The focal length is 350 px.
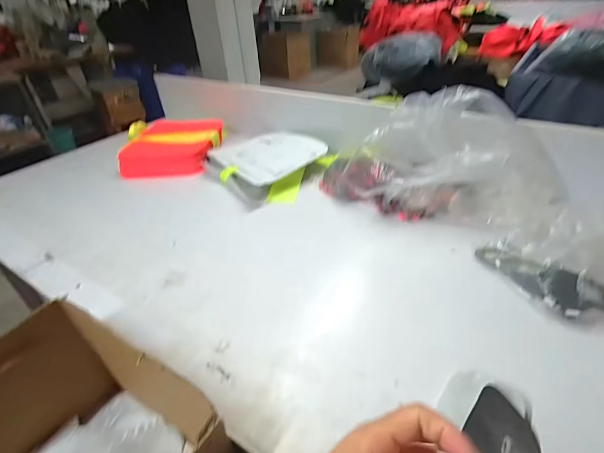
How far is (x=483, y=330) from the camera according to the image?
60.4 cm

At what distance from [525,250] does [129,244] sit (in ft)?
2.977

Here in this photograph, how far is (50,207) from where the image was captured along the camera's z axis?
0.936m

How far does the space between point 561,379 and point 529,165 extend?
53.9 cm

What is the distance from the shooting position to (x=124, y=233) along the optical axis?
89.6 cm

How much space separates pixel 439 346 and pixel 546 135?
0.603 m

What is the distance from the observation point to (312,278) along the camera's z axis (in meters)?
0.752

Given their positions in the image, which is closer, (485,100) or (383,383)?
(383,383)

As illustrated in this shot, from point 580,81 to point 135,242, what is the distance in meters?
2.250

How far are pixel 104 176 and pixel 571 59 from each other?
229.3 centimetres

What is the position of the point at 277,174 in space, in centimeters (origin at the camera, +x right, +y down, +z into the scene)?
(-7.2, -15.9, 105.9)

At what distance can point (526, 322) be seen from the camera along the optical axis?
1.970 ft

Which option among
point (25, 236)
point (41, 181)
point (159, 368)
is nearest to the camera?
point (159, 368)

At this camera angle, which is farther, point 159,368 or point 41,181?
point 41,181

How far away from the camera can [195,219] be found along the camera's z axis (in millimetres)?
963

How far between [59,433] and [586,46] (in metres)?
2.562

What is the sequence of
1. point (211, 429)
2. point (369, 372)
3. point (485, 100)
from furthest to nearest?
point (485, 100) > point (369, 372) > point (211, 429)

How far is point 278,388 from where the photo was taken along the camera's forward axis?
0.554m

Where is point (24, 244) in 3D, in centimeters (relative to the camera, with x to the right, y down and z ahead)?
(-65.8, 4.2, 85.9)

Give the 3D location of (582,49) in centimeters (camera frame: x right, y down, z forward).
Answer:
(146.9, -92.2, 173.9)

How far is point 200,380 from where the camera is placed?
0.559m

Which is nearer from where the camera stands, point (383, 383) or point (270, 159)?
point (383, 383)

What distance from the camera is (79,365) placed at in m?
0.709
